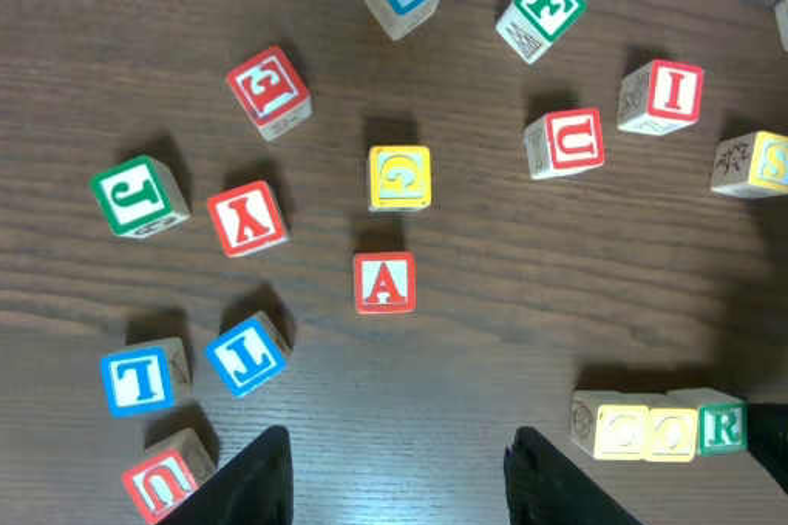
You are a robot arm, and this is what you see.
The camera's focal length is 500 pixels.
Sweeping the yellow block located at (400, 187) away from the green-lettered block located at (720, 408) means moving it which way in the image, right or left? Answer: left
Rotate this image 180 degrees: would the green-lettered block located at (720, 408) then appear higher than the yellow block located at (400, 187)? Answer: yes
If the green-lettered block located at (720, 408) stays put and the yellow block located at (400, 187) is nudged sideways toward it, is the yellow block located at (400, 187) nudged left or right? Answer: right
